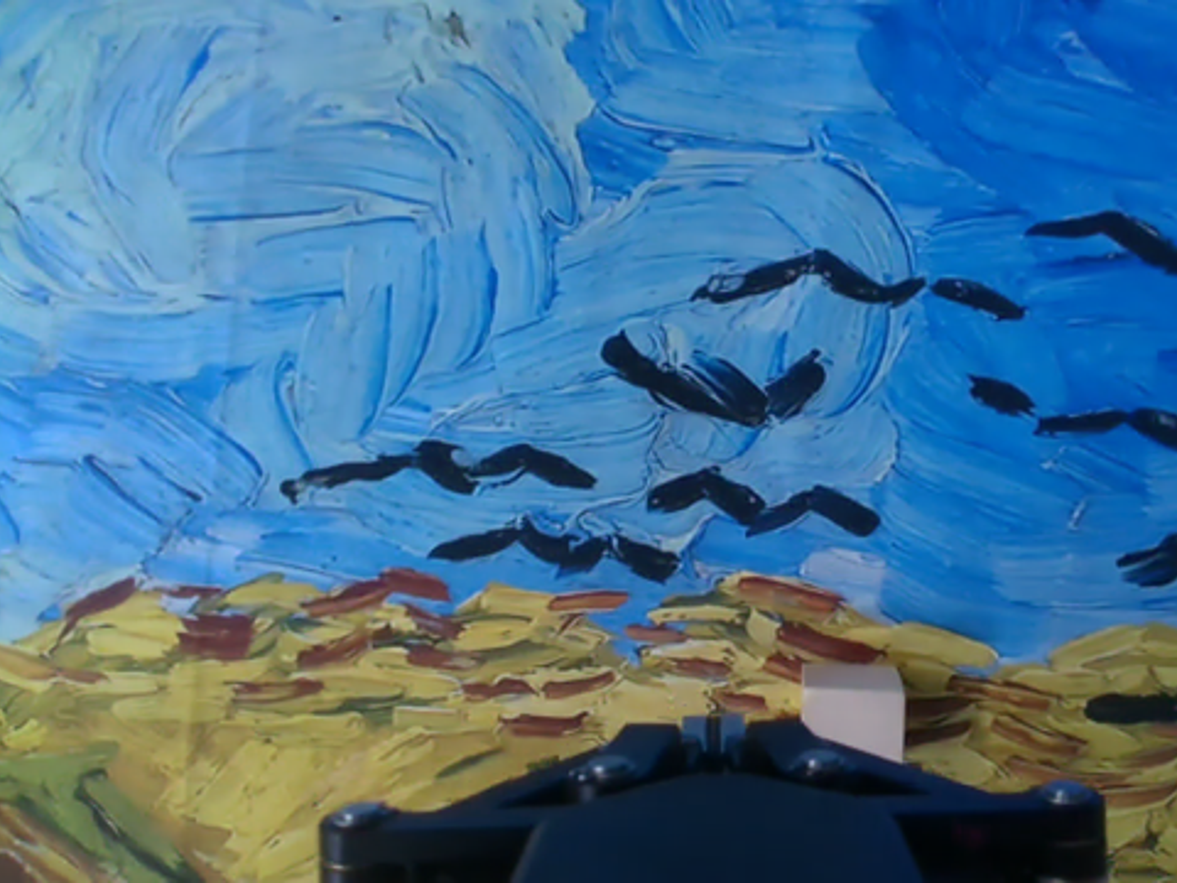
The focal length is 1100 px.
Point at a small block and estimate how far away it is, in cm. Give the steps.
Position in the image: (854, 695)
Endpoints: (803, 713), (903, 713)
Apparent span = 903 - 803 = 100 px
Actual span ~ 2.9 cm
Distance from the camera = focal length * actual span / apparent span = 1100 * 2.9 / 100 = 31.9 cm
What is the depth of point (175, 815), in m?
0.368
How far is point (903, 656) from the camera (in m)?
0.351
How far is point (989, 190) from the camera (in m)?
0.344
